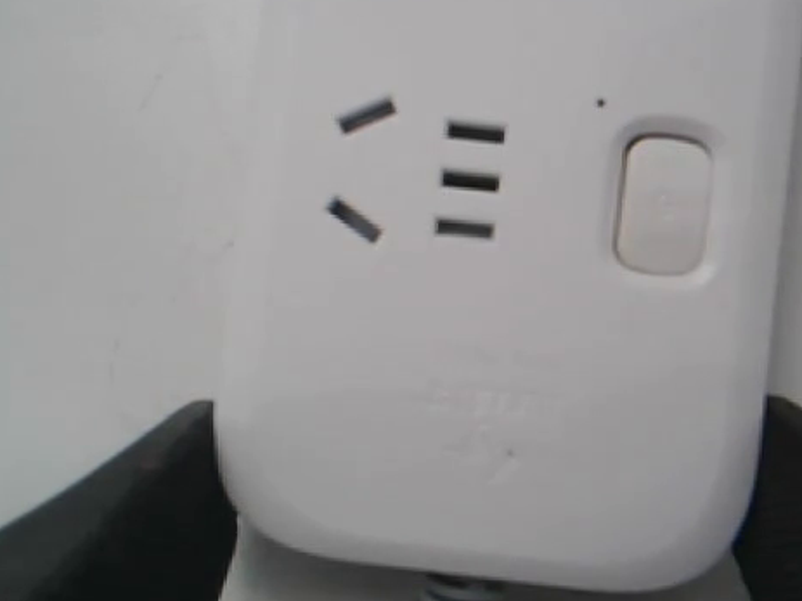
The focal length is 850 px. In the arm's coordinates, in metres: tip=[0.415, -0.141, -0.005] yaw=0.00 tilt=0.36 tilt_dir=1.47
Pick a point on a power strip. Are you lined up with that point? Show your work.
Power strip: pixel (498, 374)
Going straight down, the gripper lands at: (490, 495)
Offset right in the picture ≈ 0.000 m
Offset up in the picture ≈ 0.019 m
Picture right, in the arm's axes = (cos(yaw), sin(yaw)) = (cos(0.00), sin(0.00)) = (1.000, 0.000)
Picture up, in the arm's axes = (-sin(yaw), cos(yaw)) = (0.000, 1.000)
Move = offset right * picture right + offset up * picture up = 0.000 * (1.000, 0.000) + 0.019 * (0.000, 1.000) = (0.000, 0.019) m
New position = tip + move = (0.415, -0.141) + (0.000, 0.019) = (0.415, -0.122) m
Length of the move = sqrt(0.000^2 + 0.019^2) = 0.019 m
Lined up (within 0.02 m)? 0.019 < 0.02, so yes
